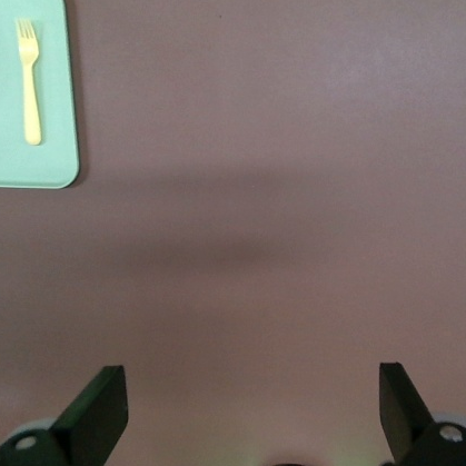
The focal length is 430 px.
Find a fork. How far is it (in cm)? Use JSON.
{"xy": [28, 43], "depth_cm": 54.8}
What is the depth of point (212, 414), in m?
0.663
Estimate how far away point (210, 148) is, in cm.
56.6
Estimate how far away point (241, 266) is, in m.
0.602
